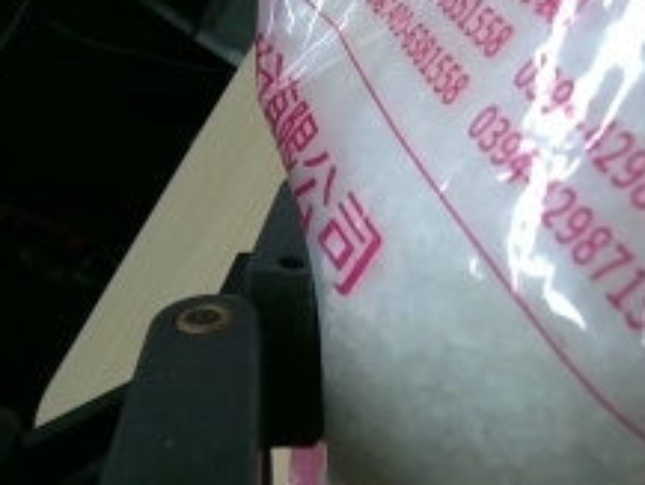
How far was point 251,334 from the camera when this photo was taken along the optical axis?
7.4 centimetres

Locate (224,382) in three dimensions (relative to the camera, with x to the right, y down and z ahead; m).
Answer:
(-0.010, 0.014, 0.066)

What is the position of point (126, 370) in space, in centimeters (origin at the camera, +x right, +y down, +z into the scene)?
(-12.4, 8.2, 43.5)

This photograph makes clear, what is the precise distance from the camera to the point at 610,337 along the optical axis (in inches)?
2.26

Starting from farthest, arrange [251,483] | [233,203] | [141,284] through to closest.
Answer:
[141,284] > [233,203] > [251,483]

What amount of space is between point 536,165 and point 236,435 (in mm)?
40

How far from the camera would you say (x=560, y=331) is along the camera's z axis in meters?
0.060

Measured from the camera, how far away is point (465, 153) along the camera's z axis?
73 mm

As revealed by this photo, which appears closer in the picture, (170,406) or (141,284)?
(170,406)

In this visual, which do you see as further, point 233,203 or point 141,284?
point 141,284

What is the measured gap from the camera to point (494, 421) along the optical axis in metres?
0.065

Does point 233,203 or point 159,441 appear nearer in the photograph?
point 159,441

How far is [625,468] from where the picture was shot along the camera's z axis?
5.8 centimetres

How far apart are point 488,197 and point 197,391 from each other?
0.118 feet

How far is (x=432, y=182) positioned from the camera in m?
0.075

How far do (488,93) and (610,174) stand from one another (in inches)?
0.74

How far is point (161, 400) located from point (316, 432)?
0.031 meters

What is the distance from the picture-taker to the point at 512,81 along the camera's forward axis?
7.0cm

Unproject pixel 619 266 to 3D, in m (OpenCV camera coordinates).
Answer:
(0.028, 0.002, 0.057)

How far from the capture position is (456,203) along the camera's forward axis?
72 millimetres

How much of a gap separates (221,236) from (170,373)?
13.41 inches

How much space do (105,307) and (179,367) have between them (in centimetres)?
47.6

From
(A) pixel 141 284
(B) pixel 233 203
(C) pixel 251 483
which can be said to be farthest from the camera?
(A) pixel 141 284
